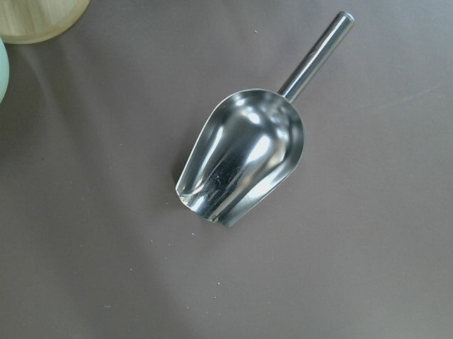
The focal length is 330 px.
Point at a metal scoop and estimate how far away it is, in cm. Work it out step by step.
Location: (245, 165)
Edges: (248, 89), (302, 148)
Size in the image = √((302 - 248)² + (148 - 89)²) = 80 px
Physical size ≈ 7.6 cm
Distance from the camera = focal length · physical size / size in the image = 330 · 7.6 / 80 = 31.4 cm
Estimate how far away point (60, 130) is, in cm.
32.7
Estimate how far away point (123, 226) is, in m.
0.342
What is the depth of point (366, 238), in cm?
37.5
